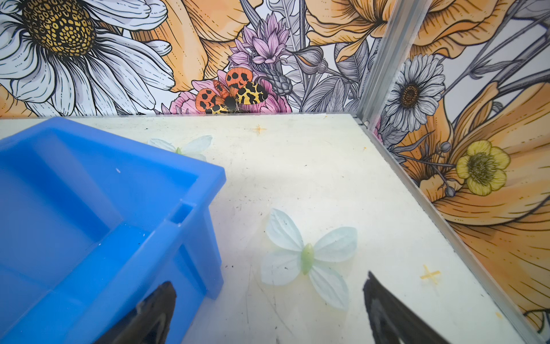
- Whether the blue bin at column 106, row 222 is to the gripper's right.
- nope
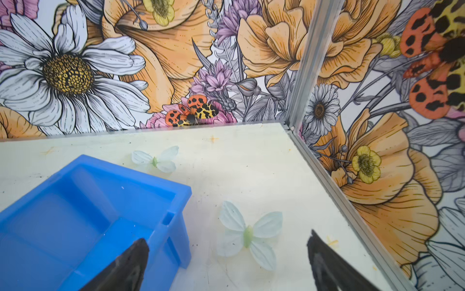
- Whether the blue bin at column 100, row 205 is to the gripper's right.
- nope
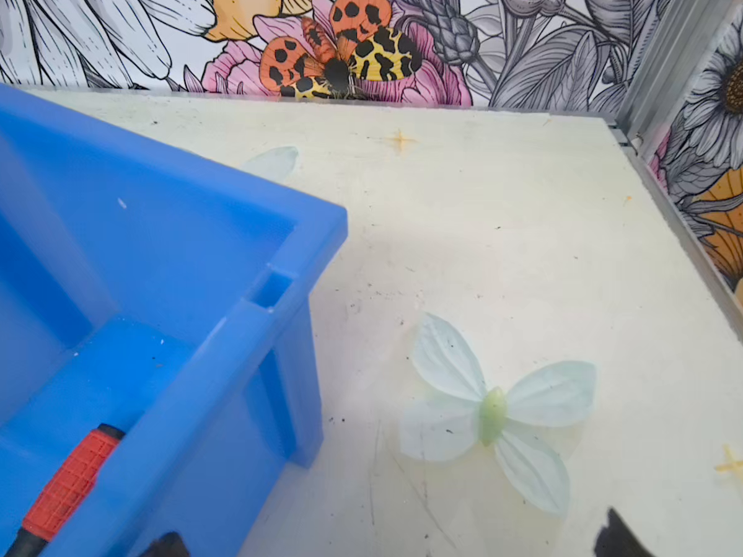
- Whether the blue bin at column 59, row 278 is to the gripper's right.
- nope
